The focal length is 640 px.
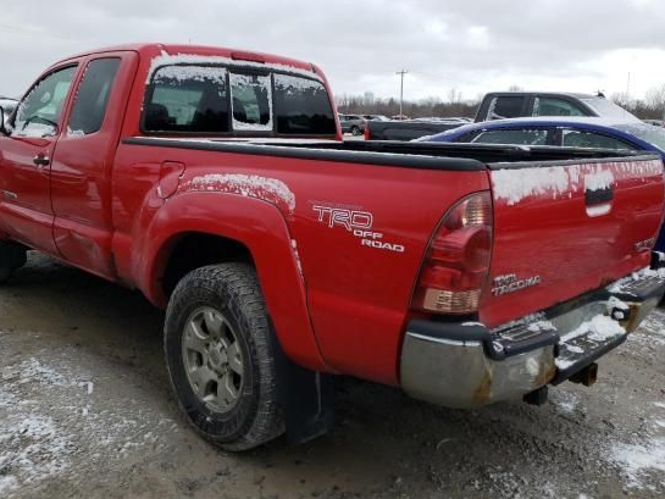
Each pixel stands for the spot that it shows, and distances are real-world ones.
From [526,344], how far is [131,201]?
7.11ft

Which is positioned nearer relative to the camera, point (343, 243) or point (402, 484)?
point (343, 243)

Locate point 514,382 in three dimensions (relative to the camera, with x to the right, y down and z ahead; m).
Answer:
(0.65, 0.47, 2.29)

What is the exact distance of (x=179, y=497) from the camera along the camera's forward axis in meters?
2.66

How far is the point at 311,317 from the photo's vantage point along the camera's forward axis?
8.05ft

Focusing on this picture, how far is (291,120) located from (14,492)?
9.58 feet

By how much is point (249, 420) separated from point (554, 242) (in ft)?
4.85

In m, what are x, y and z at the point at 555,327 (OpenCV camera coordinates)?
(0.91, 0.32, 2.62)

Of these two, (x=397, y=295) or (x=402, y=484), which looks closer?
(x=397, y=295)

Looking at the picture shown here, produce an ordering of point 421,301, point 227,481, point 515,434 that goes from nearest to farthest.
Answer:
point 421,301
point 227,481
point 515,434

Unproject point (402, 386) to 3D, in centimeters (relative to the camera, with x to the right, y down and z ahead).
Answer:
(25, 49, 228)

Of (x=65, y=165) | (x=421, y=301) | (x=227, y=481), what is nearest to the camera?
(x=421, y=301)

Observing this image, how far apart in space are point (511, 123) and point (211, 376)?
176 inches

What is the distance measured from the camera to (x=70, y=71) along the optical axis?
14.1ft

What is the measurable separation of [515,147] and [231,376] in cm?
234

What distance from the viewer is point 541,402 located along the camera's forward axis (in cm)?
273

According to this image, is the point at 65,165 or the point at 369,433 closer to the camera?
the point at 369,433

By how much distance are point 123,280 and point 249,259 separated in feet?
3.55

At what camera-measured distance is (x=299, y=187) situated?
248cm

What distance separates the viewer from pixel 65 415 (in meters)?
3.30

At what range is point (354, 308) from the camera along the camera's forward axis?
7.60ft

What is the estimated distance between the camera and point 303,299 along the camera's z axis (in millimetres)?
2471

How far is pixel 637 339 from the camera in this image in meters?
4.79
